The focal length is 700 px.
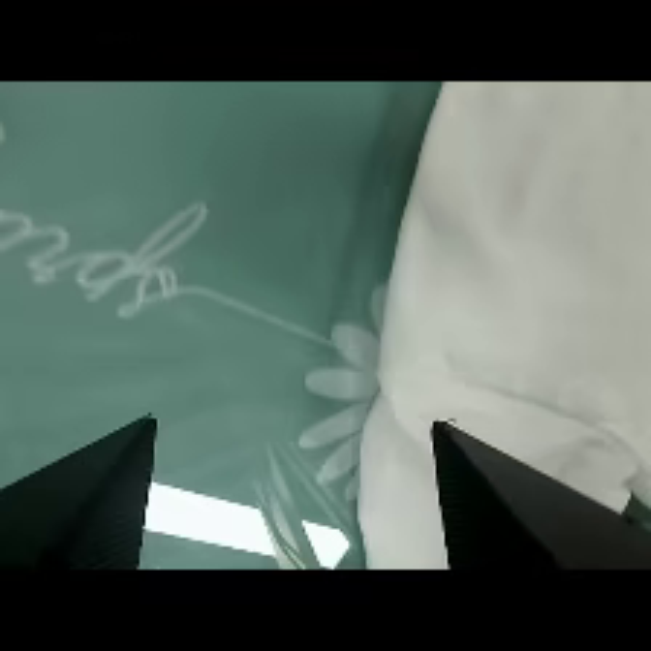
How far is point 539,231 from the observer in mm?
290

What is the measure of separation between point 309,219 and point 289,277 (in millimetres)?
22

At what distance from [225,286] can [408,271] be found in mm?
74

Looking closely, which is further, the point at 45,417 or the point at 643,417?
the point at 643,417

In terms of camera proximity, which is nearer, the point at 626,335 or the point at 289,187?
the point at 289,187

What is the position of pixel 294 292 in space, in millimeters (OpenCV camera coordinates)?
(-3, -16, 254)

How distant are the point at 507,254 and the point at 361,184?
0.077 metres

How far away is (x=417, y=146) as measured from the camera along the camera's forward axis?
0.826 feet

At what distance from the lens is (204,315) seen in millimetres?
242

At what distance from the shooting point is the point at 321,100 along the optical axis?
0.230m

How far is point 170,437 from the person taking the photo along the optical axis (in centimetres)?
25.6

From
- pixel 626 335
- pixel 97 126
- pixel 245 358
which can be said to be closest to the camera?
pixel 97 126

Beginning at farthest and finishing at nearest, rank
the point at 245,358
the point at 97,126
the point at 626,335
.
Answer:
the point at 626,335 → the point at 245,358 → the point at 97,126

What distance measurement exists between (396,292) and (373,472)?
0.270 feet

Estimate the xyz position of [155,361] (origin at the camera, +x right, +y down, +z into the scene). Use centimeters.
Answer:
(-5.1, 0.9, 24.1)

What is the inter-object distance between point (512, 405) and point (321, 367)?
10.7 cm

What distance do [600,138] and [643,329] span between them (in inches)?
4.33

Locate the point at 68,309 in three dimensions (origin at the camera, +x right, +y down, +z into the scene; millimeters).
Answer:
(-75, -9, 221)

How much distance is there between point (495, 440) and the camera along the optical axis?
0.332m

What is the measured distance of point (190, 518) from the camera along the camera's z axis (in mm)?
275

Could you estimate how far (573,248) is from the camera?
0.994ft

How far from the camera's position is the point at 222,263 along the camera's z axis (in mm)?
237

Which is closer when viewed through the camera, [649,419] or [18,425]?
[18,425]
